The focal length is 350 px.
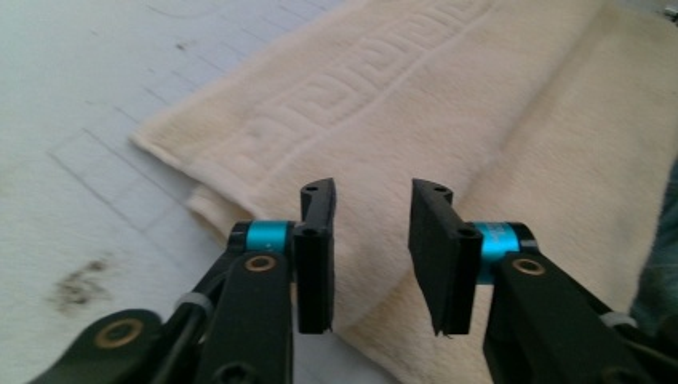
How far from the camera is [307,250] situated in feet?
0.245

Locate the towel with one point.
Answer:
(480, 103)

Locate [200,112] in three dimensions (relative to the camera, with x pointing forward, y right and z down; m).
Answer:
(0.188, -0.075, -0.043)

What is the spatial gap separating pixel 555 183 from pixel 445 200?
126 millimetres

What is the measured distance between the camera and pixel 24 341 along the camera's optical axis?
0.119 metres

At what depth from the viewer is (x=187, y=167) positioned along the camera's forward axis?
0.163 metres

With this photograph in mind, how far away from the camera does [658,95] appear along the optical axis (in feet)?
0.764

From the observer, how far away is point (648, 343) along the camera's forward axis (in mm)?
56

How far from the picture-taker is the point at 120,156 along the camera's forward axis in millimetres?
169

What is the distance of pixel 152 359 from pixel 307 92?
0.539ft

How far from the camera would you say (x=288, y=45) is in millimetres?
224

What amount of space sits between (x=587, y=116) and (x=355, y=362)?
209mm

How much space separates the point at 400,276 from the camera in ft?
0.431

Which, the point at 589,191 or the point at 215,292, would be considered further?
the point at 589,191

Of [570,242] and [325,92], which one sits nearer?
[570,242]

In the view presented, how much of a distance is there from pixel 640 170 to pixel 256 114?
215 mm

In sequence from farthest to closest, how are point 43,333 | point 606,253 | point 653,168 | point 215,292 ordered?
point 653,168
point 606,253
point 43,333
point 215,292

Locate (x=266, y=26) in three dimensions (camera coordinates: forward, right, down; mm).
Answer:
(240, -50, -115)
